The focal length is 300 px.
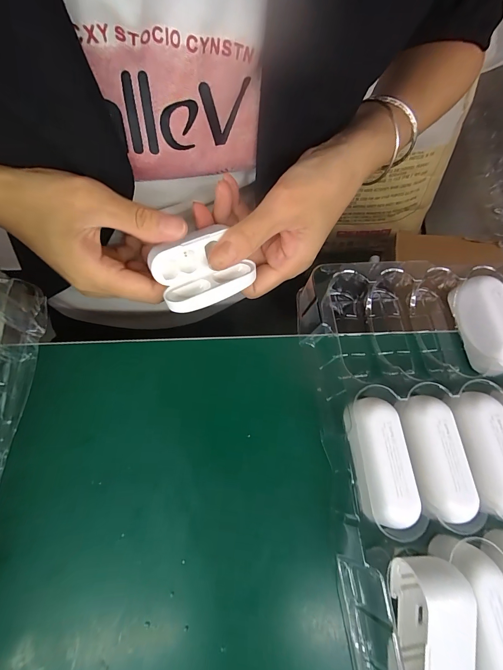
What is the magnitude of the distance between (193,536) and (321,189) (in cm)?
21.9

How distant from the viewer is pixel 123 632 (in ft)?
0.475

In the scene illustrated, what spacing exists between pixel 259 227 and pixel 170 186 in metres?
0.104

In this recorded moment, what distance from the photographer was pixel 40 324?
0.195m

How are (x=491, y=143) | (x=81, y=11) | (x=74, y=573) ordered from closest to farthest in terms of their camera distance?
(x=81, y=11) < (x=74, y=573) < (x=491, y=143)

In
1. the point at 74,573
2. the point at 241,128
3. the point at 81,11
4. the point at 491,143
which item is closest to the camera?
the point at 81,11

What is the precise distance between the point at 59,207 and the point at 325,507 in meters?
0.228

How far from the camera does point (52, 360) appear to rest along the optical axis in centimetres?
19.4

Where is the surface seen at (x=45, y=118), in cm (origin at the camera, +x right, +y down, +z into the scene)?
(-10.3, -10.8, 15.1)

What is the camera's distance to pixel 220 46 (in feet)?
0.511

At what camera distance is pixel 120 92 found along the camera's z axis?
16.3cm

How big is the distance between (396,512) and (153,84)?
254 mm

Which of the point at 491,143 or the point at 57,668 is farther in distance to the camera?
the point at 491,143

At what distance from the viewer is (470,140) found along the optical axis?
748 mm

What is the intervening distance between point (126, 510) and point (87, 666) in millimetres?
63

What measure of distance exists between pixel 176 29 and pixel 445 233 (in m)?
0.863

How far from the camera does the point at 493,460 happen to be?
156 millimetres

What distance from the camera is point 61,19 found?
0.414 ft

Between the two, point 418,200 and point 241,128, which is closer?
point 241,128

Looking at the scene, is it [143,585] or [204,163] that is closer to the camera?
[143,585]

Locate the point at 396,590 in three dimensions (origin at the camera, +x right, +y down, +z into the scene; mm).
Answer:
(66, 117, 139)

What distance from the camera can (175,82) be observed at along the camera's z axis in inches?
6.38

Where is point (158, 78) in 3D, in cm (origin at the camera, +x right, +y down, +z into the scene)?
(-5.0, -13.8, 16.3)
